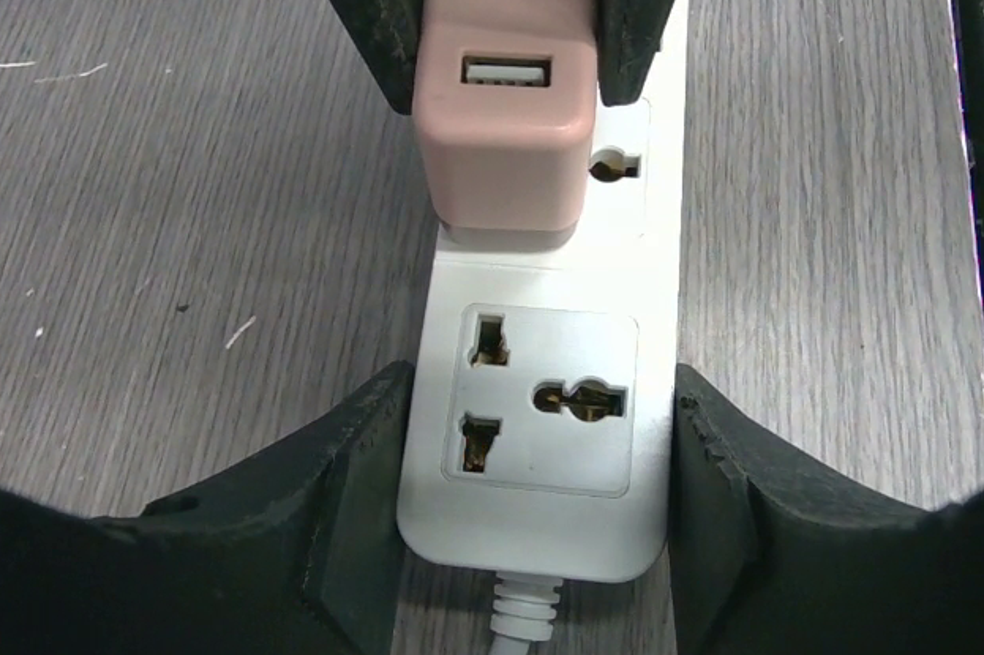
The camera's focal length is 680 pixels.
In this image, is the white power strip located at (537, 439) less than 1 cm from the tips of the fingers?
no
